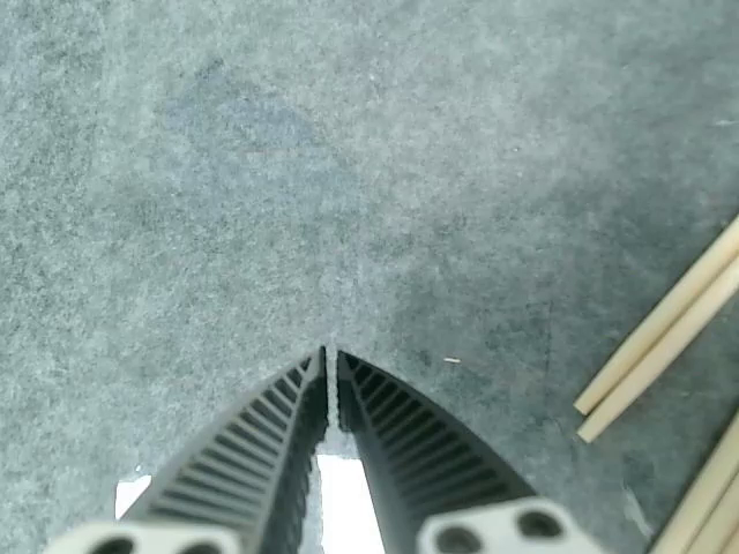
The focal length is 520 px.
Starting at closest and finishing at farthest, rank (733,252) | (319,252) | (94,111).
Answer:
(733,252) < (319,252) < (94,111)

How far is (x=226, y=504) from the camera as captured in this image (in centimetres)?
8.0

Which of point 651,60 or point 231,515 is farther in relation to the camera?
point 651,60

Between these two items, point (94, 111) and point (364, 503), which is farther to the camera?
point (94, 111)

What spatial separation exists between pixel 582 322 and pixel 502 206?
4.0cm

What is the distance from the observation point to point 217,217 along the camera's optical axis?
0.180 metres

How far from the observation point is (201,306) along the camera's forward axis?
0.179 metres

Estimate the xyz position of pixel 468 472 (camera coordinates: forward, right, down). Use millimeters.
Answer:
(86, 17, 32)

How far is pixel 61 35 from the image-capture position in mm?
208

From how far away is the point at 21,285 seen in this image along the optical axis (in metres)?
0.200

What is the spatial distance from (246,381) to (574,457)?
10.2 centimetres

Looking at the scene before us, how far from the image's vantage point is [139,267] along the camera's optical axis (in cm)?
18.7

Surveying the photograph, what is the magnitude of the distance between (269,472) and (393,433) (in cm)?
2.4

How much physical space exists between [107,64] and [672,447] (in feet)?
0.747

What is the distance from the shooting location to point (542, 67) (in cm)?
15.6

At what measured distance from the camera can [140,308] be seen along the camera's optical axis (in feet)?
0.607

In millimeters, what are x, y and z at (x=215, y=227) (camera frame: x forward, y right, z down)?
(180, -53, -17)

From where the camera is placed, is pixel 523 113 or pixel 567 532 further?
pixel 523 113

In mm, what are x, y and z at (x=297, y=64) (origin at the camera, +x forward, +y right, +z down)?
(178, -24, -73)

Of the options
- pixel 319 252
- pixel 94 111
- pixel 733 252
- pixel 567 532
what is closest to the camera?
pixel 567 532

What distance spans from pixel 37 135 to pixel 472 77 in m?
0.168

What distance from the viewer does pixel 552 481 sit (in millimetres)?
144

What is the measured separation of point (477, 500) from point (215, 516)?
0.129 feet
